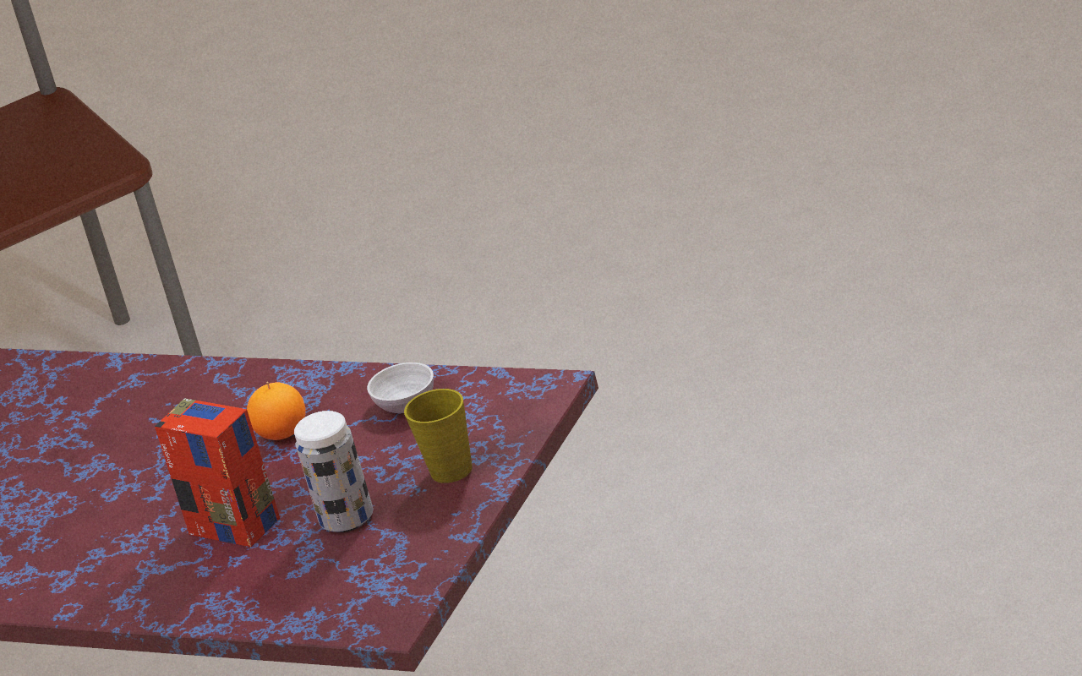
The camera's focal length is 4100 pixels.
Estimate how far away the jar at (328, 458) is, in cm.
506.7
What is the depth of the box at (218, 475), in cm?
507.7
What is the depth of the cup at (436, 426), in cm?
512.5
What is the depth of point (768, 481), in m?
6.232
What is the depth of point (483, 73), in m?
7.578
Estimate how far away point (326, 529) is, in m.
5.031
